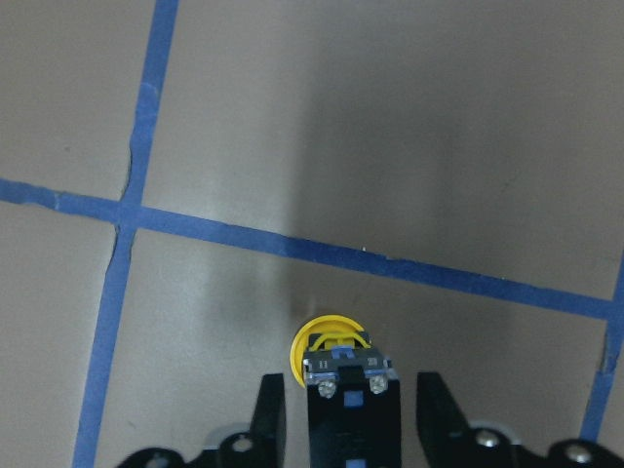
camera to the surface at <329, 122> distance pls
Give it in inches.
I'd estimate 8.1 in.

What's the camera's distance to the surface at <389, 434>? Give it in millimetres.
Approximately 140 mm.

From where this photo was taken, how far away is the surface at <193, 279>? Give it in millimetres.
About 206 mm from the camera.

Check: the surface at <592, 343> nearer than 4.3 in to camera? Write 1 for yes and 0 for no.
0

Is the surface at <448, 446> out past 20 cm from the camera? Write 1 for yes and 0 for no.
0

